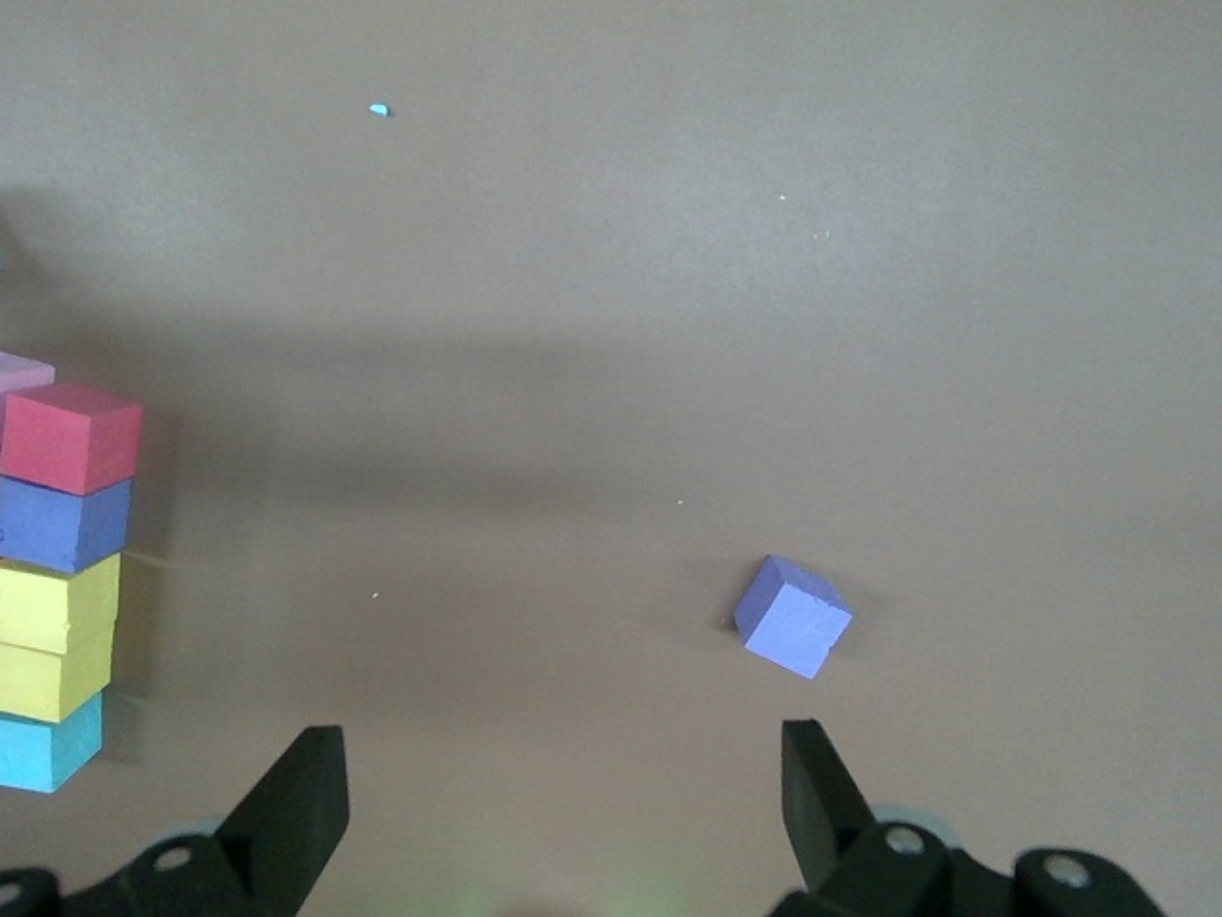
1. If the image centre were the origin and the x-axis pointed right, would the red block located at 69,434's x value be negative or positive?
negative
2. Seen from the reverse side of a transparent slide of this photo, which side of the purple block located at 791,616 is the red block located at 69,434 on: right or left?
right
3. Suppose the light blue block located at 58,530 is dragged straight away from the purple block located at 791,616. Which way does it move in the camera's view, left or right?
left
